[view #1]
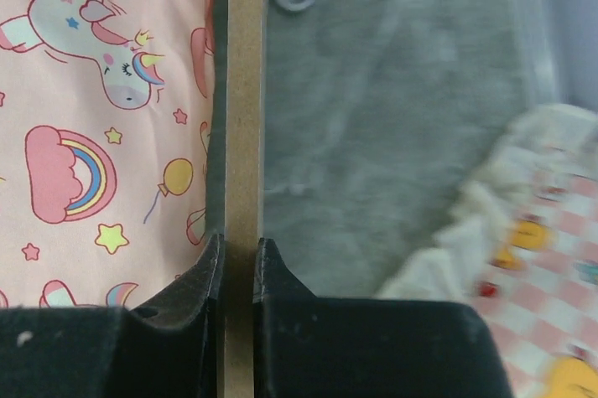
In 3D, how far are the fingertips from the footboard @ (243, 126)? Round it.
About 5 centimeters.
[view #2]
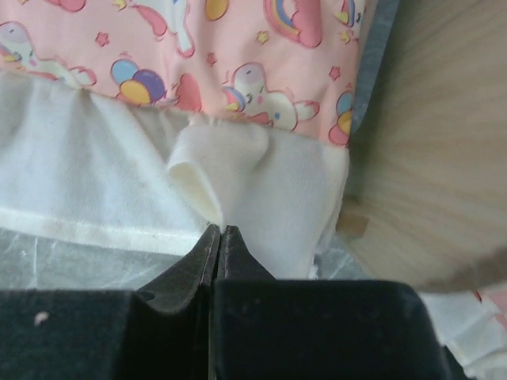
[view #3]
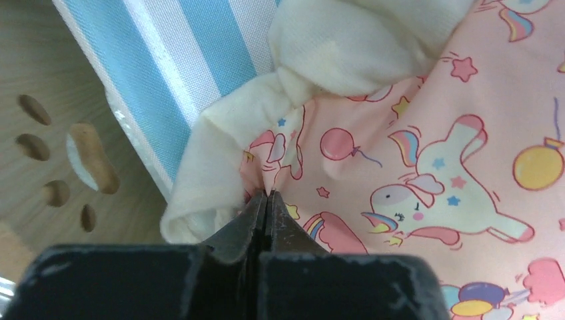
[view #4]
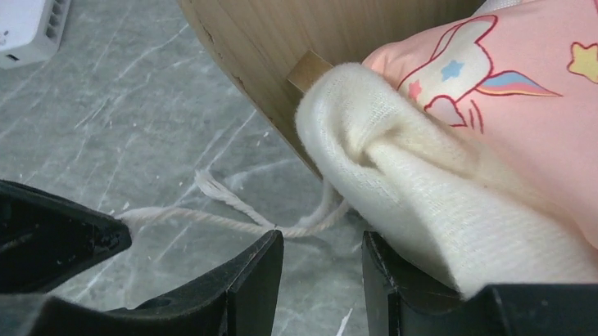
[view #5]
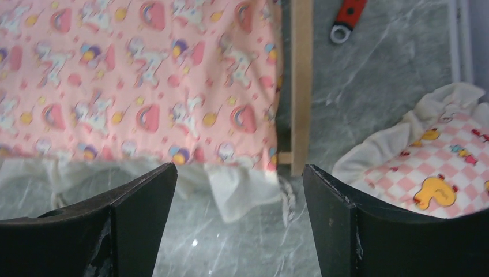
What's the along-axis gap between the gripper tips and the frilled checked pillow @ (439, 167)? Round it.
9 centimeters from the fingertips.
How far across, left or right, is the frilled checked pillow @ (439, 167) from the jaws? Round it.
Probably 24 centimeters right.
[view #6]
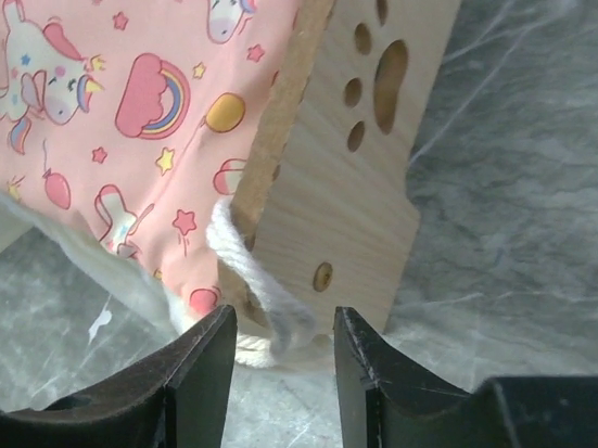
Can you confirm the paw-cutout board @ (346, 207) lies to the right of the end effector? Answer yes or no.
yes
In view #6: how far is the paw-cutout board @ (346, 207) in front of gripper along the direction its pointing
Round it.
5 centimeters along the approach axis.
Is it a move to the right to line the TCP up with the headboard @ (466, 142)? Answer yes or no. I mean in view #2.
yes
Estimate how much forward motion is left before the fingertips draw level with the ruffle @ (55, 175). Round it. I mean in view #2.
4 centimeters from the fingertips.
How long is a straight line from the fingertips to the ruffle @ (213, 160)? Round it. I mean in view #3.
Close to 4 centimeters.
